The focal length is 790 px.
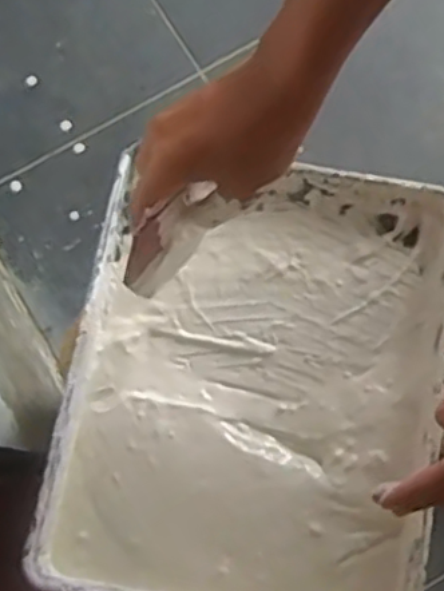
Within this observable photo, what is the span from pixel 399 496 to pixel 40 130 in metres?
0.89

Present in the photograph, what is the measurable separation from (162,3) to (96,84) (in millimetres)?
164

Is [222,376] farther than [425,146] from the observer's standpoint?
No

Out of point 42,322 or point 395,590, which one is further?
point 42,322

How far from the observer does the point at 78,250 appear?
1.13m

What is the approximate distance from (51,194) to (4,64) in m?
0.22

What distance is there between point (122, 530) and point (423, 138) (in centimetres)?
80.0

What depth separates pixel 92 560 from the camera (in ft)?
1.88

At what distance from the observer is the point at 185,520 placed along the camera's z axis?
1.931ft

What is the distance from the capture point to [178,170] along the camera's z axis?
18.01 inches

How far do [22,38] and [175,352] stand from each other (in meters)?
0.77

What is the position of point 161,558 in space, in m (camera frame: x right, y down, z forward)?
(-0.045, 0.196, 0.579)

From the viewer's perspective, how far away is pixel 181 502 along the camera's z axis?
0.59m

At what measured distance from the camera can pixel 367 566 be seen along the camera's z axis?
1.890ft

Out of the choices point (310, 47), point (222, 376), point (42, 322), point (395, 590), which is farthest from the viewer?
point (42, 322)

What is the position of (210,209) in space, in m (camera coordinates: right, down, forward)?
(-0.007, -0.054, 0.495)

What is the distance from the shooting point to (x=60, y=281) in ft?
3.68

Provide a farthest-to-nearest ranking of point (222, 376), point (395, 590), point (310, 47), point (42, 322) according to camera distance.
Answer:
point (42, 322)
point (222, 376)
point (395, 590)
point (310, 47)

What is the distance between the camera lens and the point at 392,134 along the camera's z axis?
1.17 meters

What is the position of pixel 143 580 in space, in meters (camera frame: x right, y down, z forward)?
(-0.057, 0.210, 0.570)

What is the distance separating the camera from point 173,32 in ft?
3.95

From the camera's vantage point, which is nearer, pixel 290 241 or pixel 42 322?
pixel 290 241
